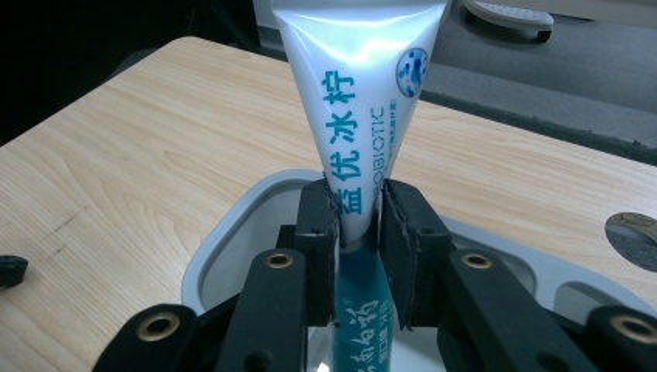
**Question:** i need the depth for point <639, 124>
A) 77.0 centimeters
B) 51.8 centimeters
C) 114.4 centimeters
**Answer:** C

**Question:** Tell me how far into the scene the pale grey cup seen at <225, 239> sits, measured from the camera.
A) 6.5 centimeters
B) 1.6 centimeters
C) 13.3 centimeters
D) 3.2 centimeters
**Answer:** C

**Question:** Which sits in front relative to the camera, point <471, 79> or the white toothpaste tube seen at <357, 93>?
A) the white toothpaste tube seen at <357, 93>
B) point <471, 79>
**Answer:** A

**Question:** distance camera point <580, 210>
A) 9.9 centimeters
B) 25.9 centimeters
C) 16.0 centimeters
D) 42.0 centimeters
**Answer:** B

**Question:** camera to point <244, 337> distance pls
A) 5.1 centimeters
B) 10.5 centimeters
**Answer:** A

